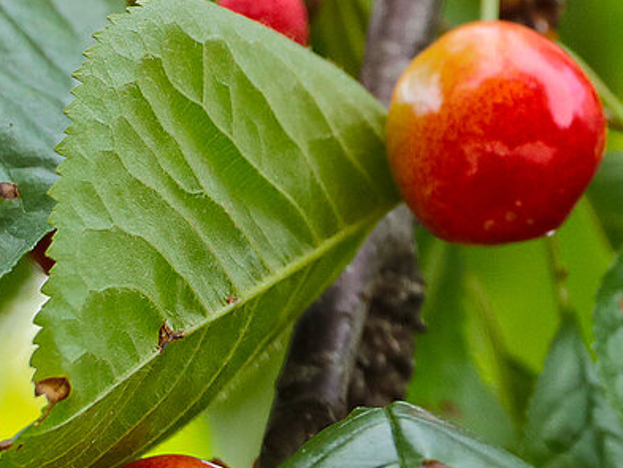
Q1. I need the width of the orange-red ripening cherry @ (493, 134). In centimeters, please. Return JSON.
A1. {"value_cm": 2.1}

